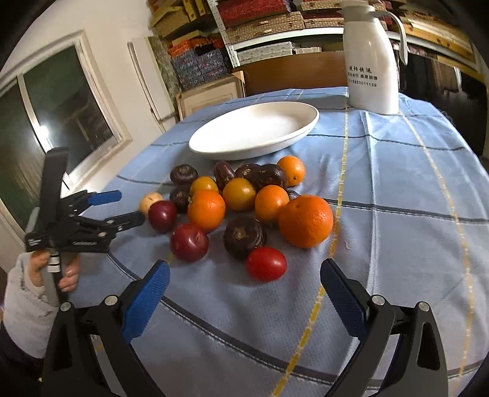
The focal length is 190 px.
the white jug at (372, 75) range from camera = 10 inches
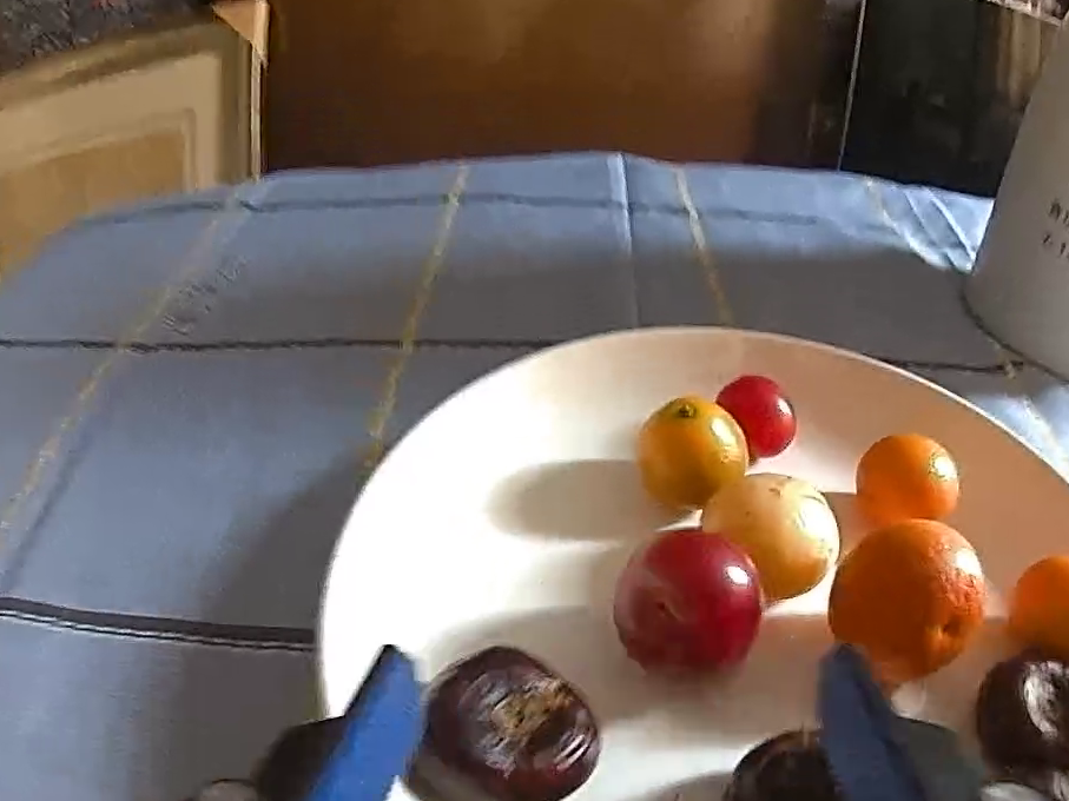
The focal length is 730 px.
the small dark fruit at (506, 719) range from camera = 6 inches
